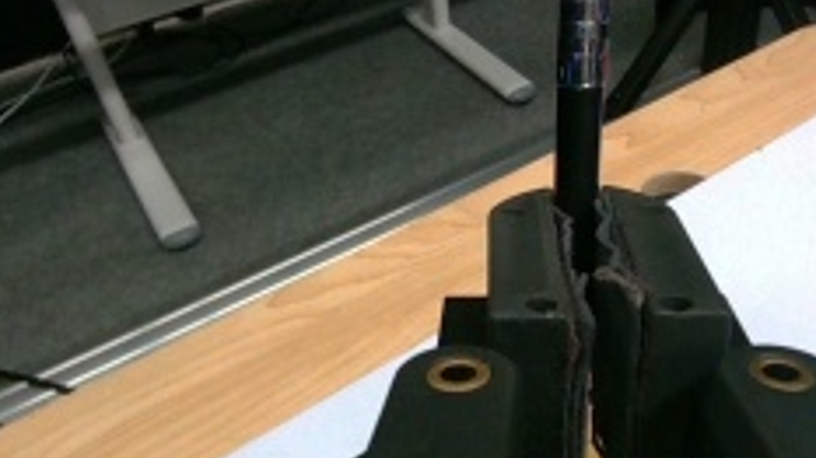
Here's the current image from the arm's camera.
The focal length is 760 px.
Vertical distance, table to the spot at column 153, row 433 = 0cm.
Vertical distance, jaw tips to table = 20cm.
